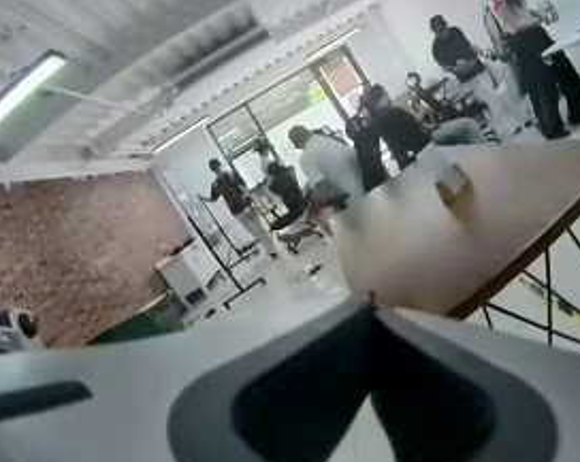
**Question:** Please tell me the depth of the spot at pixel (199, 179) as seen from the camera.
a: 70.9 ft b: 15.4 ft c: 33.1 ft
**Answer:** b

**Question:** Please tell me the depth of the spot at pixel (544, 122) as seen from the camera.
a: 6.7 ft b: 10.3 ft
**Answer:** a

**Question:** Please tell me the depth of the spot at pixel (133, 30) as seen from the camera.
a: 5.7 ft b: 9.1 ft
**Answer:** b

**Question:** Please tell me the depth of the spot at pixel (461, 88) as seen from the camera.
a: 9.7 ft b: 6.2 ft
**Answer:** a

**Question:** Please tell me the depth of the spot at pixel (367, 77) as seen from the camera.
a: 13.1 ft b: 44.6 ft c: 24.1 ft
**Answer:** a

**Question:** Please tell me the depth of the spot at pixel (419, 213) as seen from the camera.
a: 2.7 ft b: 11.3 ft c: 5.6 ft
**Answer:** a

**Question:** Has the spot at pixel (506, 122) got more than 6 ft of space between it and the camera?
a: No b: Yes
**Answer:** b

